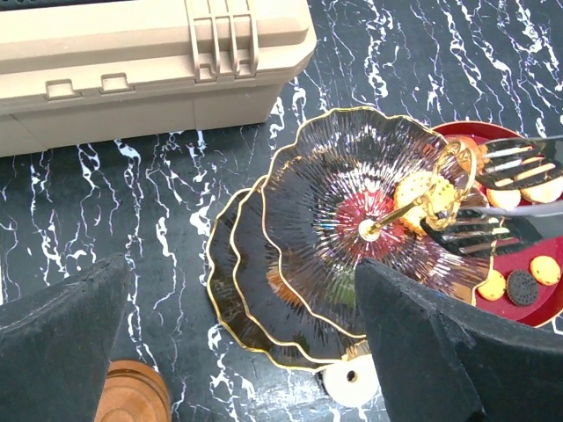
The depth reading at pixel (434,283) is 27.5 cm.
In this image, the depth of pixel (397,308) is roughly 11.1 cm.
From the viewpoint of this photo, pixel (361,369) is 47.2 cm away.
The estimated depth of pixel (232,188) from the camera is 52.4 cm.
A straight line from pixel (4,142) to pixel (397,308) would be 50.1 cm long.
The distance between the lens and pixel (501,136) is 60.9 cm.
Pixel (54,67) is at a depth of 32.0 cm.
